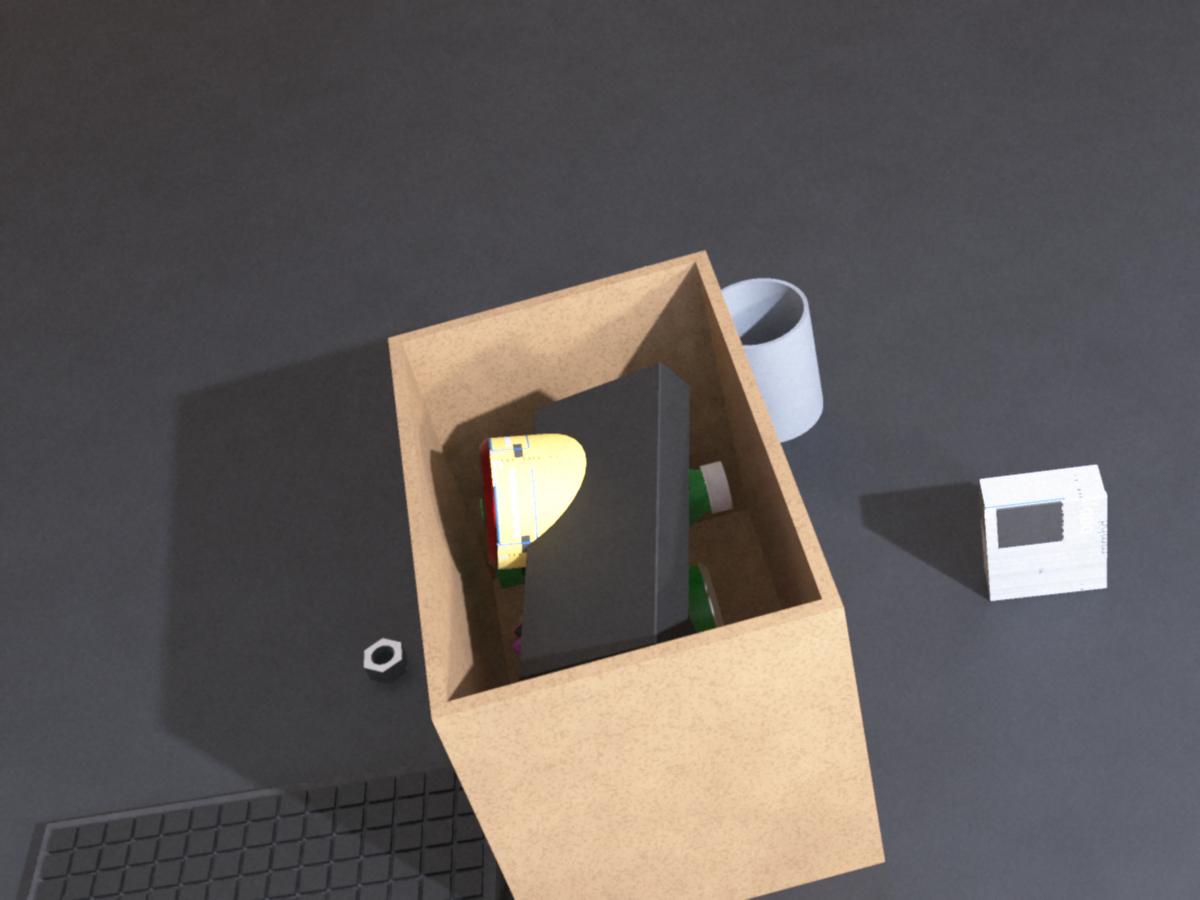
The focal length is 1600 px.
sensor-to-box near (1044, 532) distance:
967 mm
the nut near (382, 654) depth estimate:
1080 mm
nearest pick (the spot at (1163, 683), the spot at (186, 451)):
The spot at (1163, 683)
